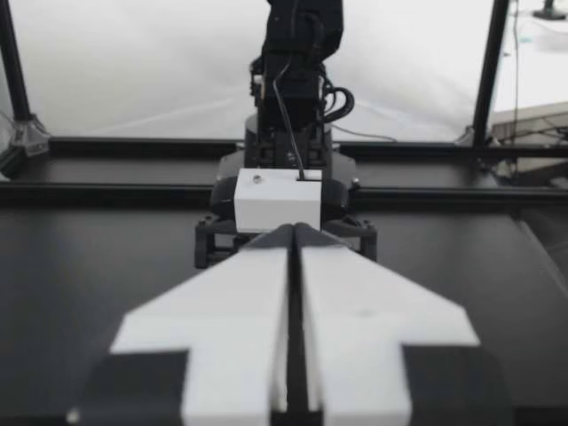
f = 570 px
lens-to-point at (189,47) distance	91.2 centimetres
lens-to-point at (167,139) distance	91.2 centimetres
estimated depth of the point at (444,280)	62.5 centimetres
